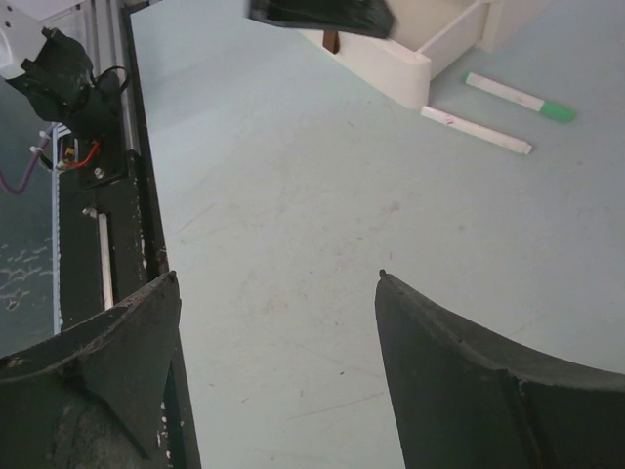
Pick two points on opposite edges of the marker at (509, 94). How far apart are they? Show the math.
Real size ~ 12.1 cm
Endpoints: (464, 78), (573, 118)
Size in pixels = sqrt((573 - 464)**2 + (118 - 78)**2) = 116 px
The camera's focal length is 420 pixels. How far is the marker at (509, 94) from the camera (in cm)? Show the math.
Depth = focal length * real size / size in pixels = 420 * 12.1 / 116 = 43.8 cm
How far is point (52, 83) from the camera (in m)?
0.486
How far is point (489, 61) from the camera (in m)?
0.496
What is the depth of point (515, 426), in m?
0.061
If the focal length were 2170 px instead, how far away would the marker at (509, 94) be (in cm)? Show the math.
Depth = focal length * real size / size in pixels = 2170 * 12.1 / 116 = 226.4 cm
